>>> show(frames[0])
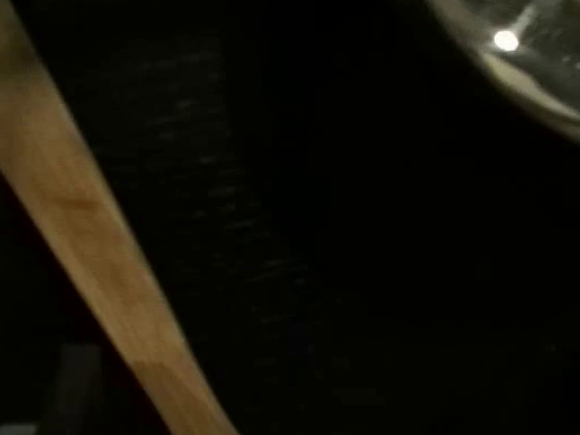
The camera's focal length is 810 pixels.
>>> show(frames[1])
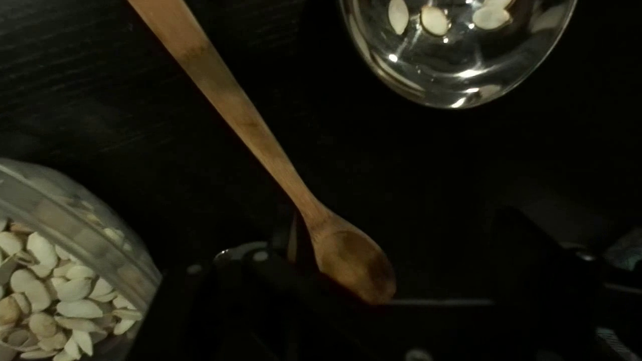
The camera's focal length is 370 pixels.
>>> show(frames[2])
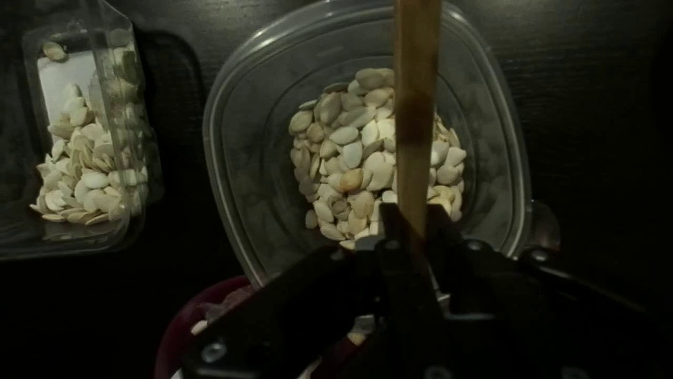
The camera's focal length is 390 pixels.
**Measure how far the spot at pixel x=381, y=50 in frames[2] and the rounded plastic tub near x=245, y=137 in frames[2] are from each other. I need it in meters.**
0.094

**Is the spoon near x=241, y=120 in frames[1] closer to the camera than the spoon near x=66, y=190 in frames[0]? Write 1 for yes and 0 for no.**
0

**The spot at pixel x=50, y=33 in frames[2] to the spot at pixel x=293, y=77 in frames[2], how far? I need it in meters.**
0.209

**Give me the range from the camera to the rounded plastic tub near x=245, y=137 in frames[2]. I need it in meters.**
0.229

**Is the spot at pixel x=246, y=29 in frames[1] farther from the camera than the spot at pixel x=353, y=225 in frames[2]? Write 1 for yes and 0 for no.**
0

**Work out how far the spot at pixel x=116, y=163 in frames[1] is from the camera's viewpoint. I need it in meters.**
0.210

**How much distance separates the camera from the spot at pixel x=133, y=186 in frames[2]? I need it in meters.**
0.254

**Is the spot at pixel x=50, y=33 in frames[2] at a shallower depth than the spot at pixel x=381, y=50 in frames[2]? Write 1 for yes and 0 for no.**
0

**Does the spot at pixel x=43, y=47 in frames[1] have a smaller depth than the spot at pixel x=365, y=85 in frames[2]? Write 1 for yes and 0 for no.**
1

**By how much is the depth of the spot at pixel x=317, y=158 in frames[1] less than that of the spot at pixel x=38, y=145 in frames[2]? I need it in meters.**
0.070

